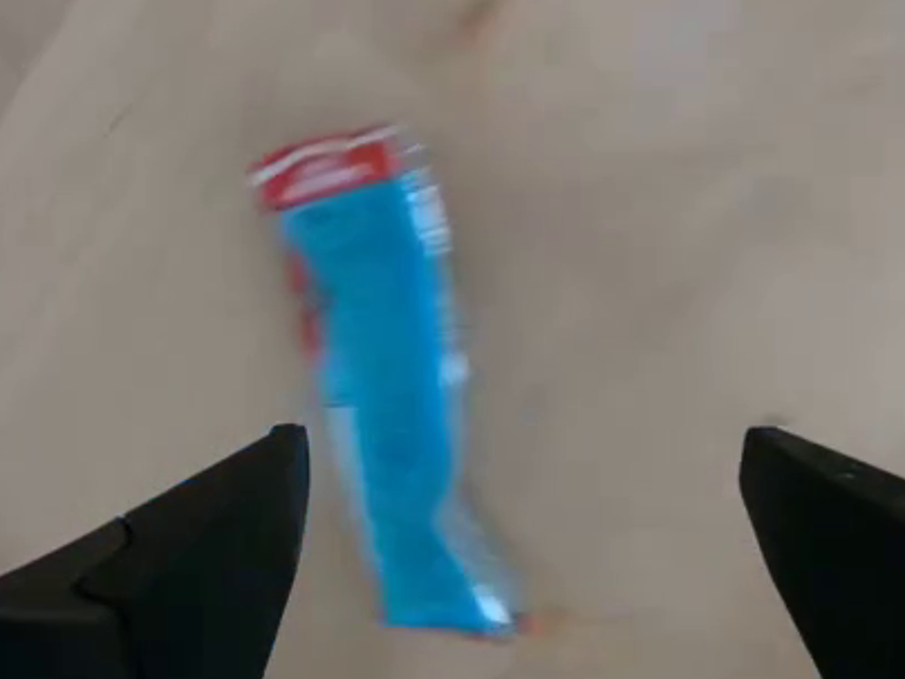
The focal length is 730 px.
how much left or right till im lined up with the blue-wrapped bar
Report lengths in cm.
left 2.6 centimetres
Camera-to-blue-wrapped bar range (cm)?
about 16.8 centimetres
